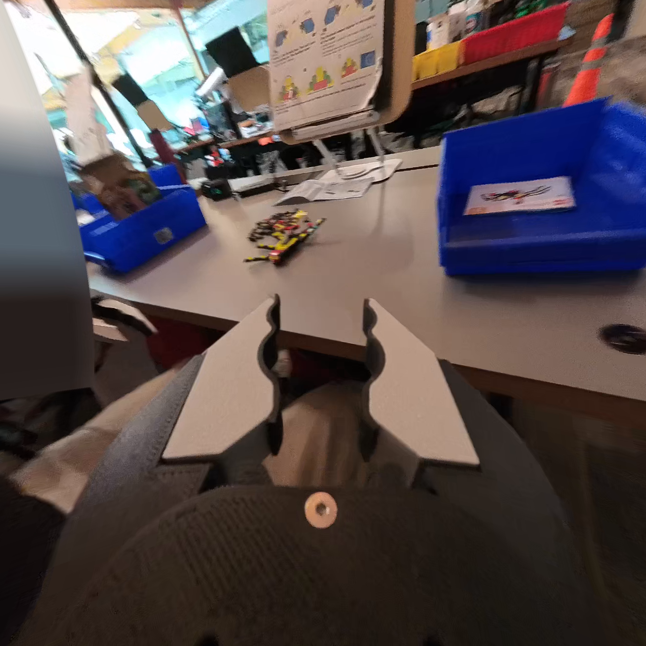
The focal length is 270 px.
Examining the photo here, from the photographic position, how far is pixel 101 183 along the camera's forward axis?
67.5 cm

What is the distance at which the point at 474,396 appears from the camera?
0.08 m

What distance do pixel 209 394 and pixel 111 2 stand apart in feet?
27.51

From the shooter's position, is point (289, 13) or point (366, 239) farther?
point (289, 13)

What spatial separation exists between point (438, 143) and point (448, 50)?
2055 mm

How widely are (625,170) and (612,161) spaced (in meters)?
0.04

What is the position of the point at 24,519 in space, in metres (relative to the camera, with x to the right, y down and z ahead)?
(-0.262, 0.172, 0.238)

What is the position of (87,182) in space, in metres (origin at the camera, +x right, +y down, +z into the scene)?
(-0.592, -0.352, 0.681)

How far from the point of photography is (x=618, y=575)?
1.918 feet

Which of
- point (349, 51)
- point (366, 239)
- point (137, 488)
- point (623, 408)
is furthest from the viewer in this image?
point (349, 51)

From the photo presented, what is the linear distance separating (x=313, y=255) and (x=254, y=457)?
17.42 inches

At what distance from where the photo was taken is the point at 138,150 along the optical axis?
1.58 meters

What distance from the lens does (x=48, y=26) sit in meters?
4.20

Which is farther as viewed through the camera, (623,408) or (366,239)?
(366,239)

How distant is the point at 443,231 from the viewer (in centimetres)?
30.4

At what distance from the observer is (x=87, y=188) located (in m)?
0.68

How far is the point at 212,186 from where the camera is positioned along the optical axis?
3.057 feet

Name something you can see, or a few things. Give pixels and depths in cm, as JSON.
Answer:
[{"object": "open booklet", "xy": [328, 190], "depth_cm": 70.9}, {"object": "lego model", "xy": [283, 241], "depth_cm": 50.5}, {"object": "grey table", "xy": [349, 279], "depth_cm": 40.0}, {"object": "blue bin", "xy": [524, 244], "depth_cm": 27.9}, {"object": "printed card", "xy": [521, 199], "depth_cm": 42.3}, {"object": "sheet stand", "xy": [325, 59], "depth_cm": 58.9}]
